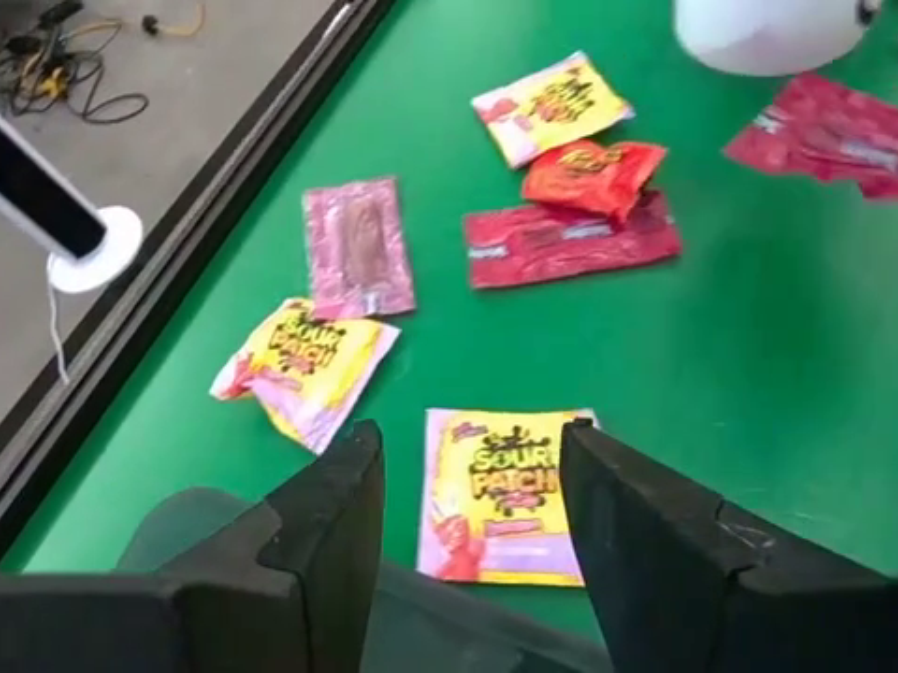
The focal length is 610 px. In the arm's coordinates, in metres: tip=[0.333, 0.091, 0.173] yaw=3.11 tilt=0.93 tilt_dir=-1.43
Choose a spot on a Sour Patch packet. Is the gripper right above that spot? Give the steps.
Sour Patch packet: at (498, 490)
Spot straight below the gripper: (538, 604)
Offset right in the image ≈ -0.012 m
Offset up in the image ≈ 0.047 m
Image right, in the arm's axes = (cos(yaw), sin(yaw)) = (cos(3.11), sin(3.11)) = (-1.000, 0.032)
Image up, in the arm's axes = (-sin(yaw), cos(yaw)) = (-0.032, -1.000)
Move = offset right × image right + offset up × image up = -0.012 × (-1.000, 0.032) + 0.047 × (-0.032, -1.000) = (0.010, -0.047) m
Goal = tip + move = (0.333, 0.091) + (0.010, -0.047) = (0.343, 0.044) m
Distance to move = √(0.010² + (-0.047)²) = 0.048 m
Lined up (within 0.02 m)? 0.048 ≥ 0.02, so no
